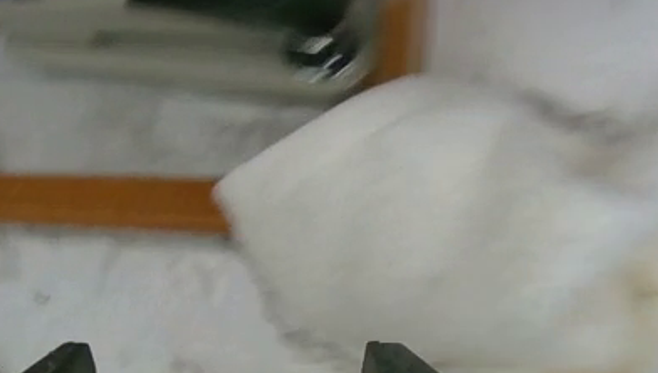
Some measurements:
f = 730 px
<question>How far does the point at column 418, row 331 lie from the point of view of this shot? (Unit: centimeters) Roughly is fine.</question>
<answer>19</answer>
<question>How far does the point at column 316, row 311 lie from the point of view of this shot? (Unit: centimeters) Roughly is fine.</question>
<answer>21</answer>
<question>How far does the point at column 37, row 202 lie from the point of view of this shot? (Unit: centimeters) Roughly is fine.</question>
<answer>27</answer>
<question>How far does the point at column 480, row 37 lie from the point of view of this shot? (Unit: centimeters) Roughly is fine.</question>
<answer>27</answer>
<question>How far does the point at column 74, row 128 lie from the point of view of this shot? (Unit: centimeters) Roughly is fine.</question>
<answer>30</answer>
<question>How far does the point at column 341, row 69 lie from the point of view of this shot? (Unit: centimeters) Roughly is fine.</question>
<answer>25</answer>
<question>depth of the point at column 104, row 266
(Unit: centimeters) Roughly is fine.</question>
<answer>28</answer>
